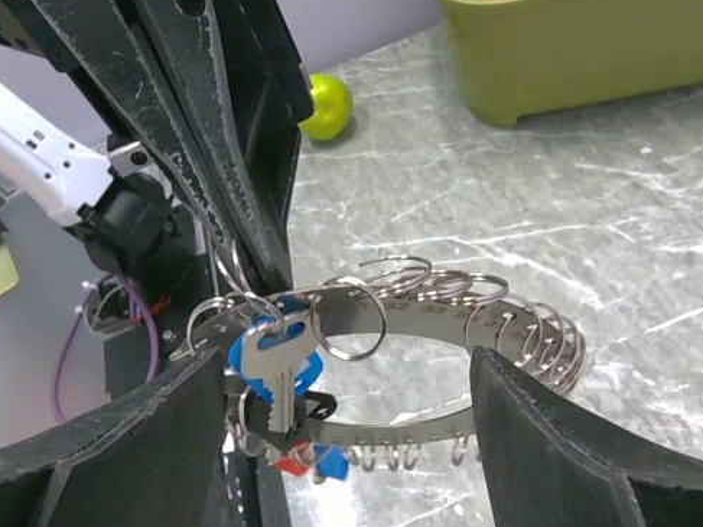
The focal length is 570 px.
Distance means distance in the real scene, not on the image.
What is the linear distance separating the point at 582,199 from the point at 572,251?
0.063 m

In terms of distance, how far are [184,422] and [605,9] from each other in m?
0.524

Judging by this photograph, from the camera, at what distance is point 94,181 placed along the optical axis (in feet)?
1.663

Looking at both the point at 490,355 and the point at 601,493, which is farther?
the point at 490,355

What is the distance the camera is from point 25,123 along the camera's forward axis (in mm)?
471

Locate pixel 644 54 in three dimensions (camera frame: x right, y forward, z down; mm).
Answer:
(280, 539, -200)

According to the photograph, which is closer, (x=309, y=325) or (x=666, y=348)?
(x=309, y=325)

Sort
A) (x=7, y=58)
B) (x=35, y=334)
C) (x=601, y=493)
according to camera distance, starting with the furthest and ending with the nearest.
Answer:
(x=7, y=58)
(x=35, y=334)
(x=601, y=493)

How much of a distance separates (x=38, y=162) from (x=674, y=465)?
0.516 meters

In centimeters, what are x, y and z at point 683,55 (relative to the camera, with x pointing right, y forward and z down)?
(31.9, 54.2, -20.0)

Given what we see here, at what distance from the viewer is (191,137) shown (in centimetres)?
15.5

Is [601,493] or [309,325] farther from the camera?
[309,325]

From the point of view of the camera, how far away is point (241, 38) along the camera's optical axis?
0.606 ft

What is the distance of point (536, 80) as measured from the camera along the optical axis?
1.874ft

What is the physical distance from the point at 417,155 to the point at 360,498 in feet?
1.239

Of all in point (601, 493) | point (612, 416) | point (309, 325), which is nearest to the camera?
point (601, 493)

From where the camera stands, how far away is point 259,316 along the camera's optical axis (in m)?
0.154

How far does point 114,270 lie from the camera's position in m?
0.558

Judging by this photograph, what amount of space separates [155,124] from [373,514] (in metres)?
0.379

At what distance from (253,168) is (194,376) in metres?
0.075

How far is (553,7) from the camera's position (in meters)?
0.494

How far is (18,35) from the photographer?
0.917 ft

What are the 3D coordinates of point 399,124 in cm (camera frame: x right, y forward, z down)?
(5.7, 68.6, -16.5)
